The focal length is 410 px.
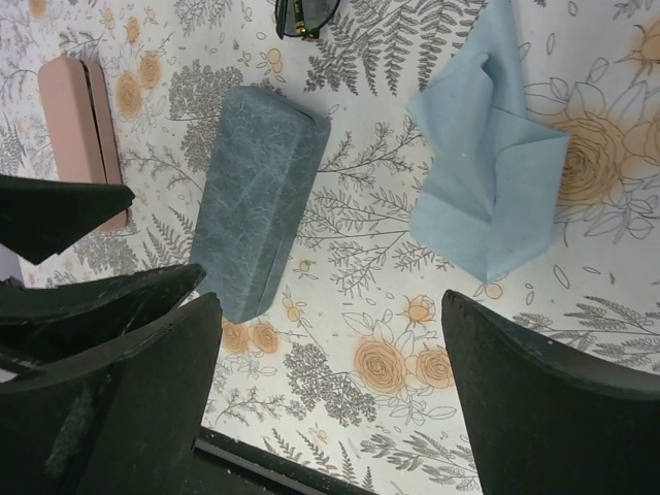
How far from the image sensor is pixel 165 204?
374 millimetres

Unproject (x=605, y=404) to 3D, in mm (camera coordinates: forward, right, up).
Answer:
(60, 41, -23)

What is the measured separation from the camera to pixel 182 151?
345 mm

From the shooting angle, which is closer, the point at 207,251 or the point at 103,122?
the point at 207,251

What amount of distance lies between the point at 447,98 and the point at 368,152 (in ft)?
0.187

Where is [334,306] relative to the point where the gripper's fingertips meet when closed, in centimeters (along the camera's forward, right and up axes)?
(14.0, 0.2, -2.0)

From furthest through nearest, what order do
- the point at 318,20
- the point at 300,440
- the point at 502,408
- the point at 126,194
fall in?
the point at 300,440, the point at 126,194, the point at 318,20, the point at 502,408

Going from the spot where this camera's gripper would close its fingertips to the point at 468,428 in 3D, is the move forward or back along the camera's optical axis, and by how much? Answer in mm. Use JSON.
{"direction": "back", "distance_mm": 26}

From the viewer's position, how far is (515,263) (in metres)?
0.202

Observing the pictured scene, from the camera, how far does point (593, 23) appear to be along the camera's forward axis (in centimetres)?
17.5

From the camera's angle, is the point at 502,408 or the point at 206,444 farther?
the point at 206,444

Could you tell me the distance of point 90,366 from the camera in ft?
0.262

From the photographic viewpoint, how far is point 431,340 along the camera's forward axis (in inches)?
9.95

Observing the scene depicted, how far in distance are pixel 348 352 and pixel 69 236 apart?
0.672ft

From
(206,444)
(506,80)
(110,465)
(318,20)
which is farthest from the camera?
(206,444)

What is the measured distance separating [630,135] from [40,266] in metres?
0.678

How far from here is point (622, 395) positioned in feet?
0.191

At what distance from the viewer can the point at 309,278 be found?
0.974 feet

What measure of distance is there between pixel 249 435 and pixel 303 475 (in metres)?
0.065

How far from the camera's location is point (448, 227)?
0.756ft

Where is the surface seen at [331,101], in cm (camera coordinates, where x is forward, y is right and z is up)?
(25.5, -0.2, 9.5)

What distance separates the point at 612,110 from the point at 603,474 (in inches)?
6.76

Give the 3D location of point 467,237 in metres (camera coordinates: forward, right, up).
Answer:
(0.226, 0.075, 0.008)

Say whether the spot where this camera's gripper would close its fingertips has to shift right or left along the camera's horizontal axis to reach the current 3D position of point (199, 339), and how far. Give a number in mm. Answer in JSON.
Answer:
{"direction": "left", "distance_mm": 40}

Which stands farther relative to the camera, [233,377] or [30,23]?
[30,23]

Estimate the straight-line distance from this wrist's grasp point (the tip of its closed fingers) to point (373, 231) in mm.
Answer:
118

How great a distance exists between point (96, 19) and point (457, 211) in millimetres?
379
